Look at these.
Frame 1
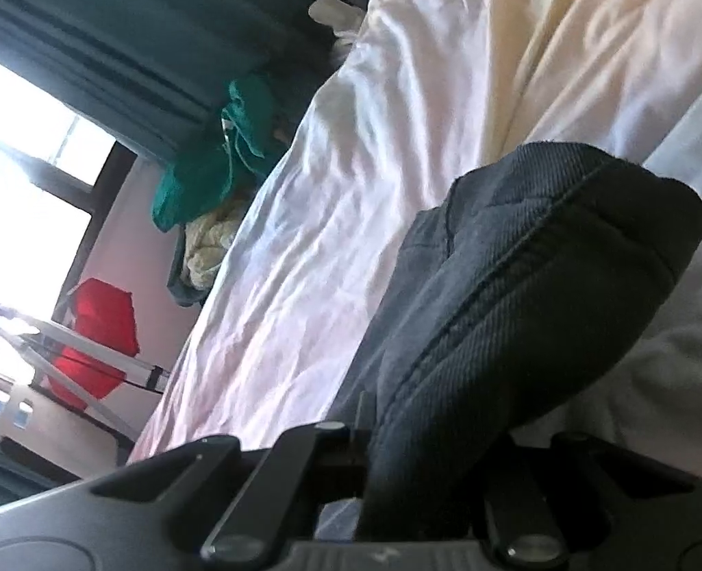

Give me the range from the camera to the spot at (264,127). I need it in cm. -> That's 132 cm.
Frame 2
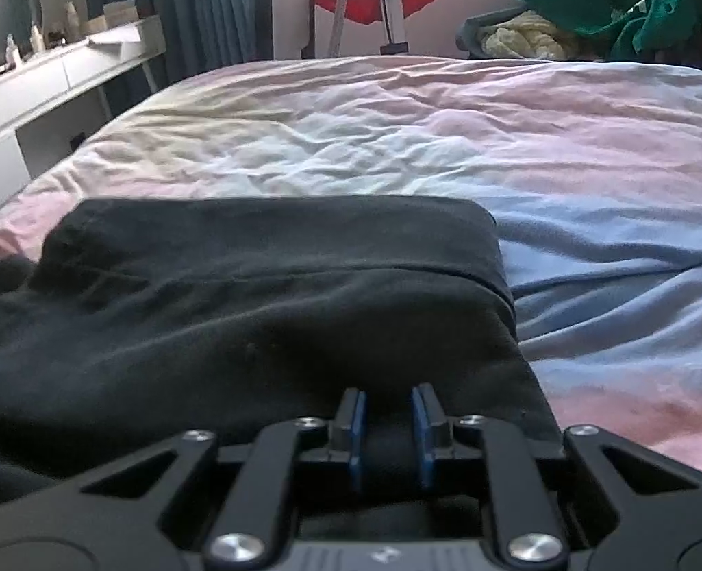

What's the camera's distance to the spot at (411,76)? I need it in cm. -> 64 cm.
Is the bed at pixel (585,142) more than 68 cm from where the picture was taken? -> no
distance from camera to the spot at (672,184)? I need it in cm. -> 38 cm or so.
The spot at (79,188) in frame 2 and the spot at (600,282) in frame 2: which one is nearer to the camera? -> The spot at (600,282) in frame 2 is the nearer one.
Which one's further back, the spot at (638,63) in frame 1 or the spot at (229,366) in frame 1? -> It's the spot at (229,366) in frame 1.
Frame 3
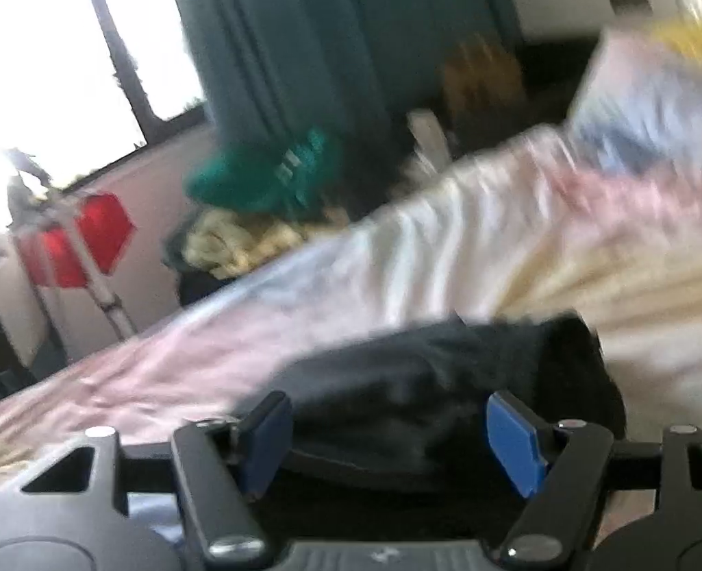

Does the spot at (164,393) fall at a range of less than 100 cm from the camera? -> yes
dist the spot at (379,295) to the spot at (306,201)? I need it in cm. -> That's roughly 91 cm.
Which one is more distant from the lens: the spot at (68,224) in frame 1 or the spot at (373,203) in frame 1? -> I'd go with the spot at (68,224) in frame 1.
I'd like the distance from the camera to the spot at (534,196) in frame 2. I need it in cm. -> Approximately 38 cm.
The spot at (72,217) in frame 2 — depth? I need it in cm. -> Looks like 31 cm.
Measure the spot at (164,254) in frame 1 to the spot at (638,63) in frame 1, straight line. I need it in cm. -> I get 178 cm.
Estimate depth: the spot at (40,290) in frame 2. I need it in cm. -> I'd say 28 cm.
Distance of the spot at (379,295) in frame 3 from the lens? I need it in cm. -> About 69 cm.
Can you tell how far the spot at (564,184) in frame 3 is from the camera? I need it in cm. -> Approximately 74 cm.
